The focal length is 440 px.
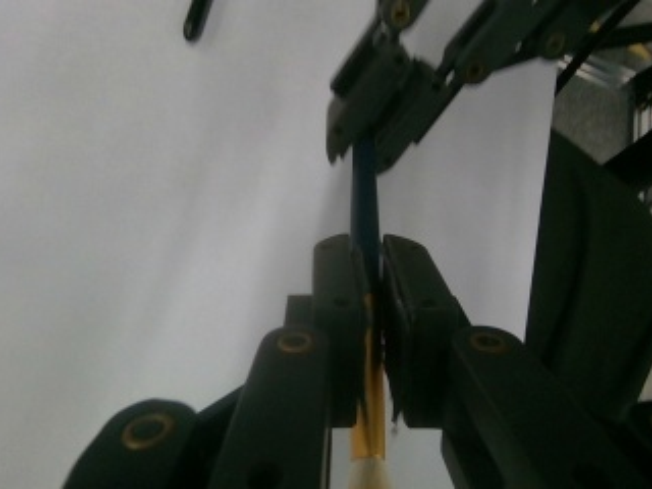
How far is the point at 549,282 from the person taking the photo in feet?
1.204

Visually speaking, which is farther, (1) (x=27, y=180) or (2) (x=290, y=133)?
(2) (x=290, y=133)

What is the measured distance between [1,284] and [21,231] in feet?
0.070

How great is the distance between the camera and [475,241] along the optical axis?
23.1cm

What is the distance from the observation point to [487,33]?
130 millimetres

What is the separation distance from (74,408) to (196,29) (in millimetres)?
172

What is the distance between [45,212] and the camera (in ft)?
0.575

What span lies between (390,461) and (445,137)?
165 millimetres

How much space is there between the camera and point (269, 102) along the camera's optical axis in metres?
0.215

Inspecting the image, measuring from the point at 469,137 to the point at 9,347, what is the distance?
0.772 feet

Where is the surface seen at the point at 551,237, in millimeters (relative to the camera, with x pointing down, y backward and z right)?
(-6, -359, 183)

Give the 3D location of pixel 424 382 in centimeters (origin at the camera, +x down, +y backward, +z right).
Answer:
(2.3, -7.4, 1.7)

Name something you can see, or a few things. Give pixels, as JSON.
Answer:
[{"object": "slim paintbrush", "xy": [363, 192]}]

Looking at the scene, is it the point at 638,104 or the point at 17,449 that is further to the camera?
the point at 638,104

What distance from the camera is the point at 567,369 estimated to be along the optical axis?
0.360 meters

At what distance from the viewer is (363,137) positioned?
14.7 centimetres

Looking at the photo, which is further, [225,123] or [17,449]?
[225,123]

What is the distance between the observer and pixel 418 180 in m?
0.230
